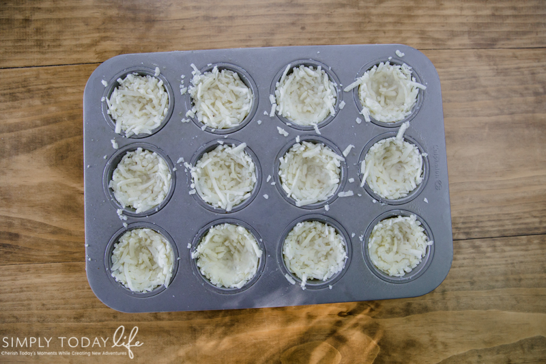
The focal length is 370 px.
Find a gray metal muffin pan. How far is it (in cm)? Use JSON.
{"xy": [266, 156], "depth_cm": 39.6}
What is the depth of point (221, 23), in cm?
45.5
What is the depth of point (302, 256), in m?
0.397
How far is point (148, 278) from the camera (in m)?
0.397
